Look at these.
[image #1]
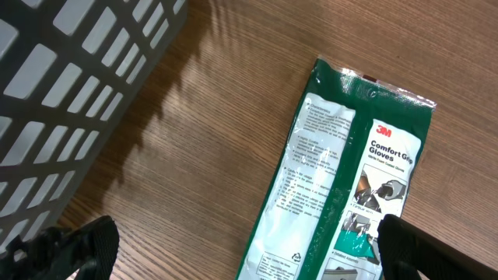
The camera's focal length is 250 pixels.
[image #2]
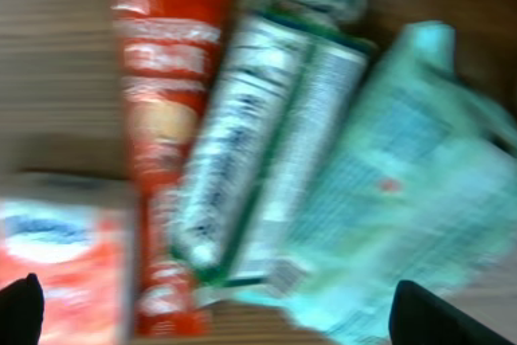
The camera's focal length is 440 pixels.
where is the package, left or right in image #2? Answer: left
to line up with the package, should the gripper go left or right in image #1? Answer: right
